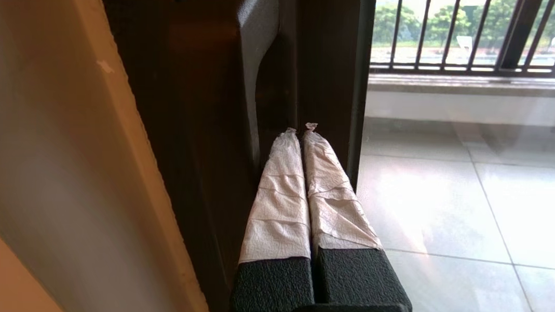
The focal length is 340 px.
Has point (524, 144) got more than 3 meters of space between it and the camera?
No
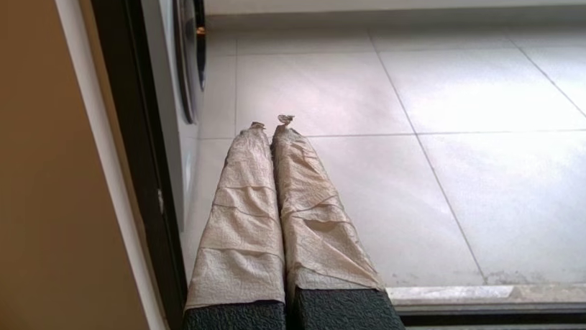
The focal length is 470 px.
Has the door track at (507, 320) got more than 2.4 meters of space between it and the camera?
No
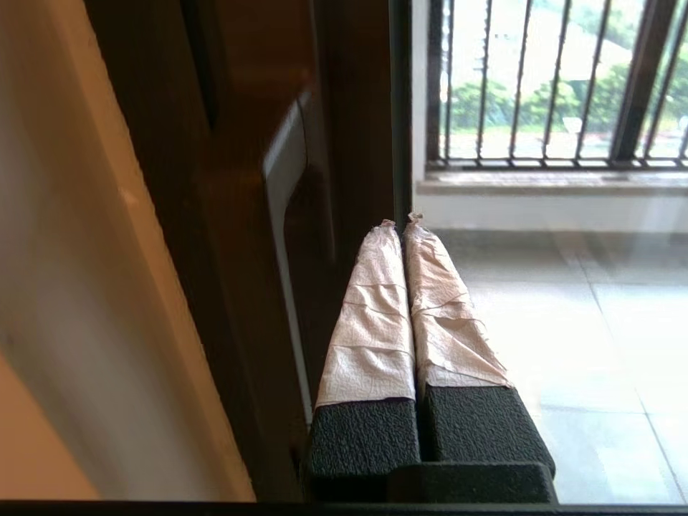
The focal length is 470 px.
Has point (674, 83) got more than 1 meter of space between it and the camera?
Yes
